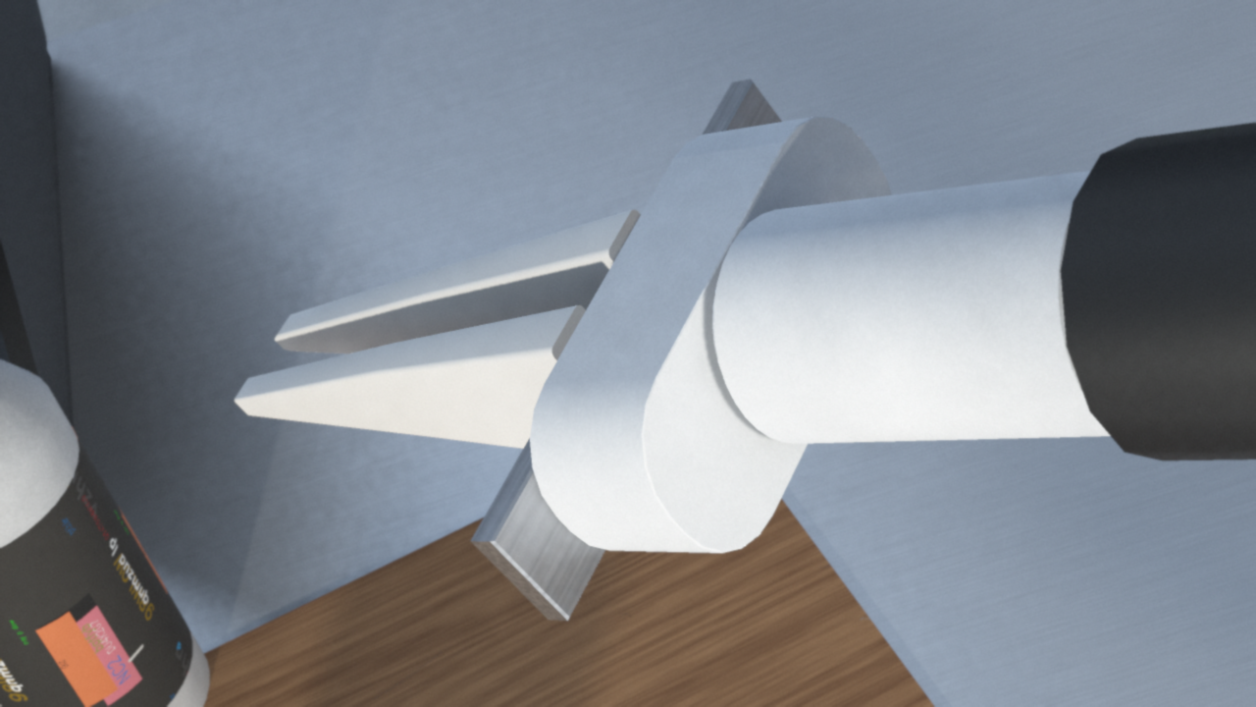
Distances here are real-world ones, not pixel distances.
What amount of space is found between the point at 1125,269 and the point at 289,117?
0.694 m

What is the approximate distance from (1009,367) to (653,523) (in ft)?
0.233

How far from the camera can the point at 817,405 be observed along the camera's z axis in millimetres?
357

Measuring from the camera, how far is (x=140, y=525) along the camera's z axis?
0.777m

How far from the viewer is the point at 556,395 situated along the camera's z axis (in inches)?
14.73

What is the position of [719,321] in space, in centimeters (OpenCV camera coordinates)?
(1.6, -0.5, 36.5)

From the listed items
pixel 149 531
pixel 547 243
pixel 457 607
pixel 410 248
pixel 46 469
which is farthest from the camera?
pixel 410 248

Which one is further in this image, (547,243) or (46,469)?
(46,469)

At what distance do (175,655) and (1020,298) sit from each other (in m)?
0.428

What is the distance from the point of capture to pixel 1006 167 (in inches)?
31.71

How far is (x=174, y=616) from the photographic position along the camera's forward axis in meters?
0.689

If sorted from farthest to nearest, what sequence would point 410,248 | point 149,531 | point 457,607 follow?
point 410,248 > point 149,531 > point 457,607

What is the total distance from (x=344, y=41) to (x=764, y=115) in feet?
1.958

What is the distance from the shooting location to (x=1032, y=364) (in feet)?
1.061

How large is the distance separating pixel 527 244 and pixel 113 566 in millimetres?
277

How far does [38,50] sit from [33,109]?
0.089m

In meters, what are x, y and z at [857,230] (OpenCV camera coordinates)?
(0.037, -0.020, 0.351)

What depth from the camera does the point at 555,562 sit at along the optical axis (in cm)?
37.9

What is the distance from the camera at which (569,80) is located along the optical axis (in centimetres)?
92.2

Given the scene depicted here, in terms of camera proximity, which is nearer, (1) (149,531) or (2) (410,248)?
(1) (149,531)

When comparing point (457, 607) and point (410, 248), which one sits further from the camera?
point (410, 248)

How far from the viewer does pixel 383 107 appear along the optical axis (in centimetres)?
94.3

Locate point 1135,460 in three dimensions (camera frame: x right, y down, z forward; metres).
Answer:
(0.161, 0.034, 0.681)
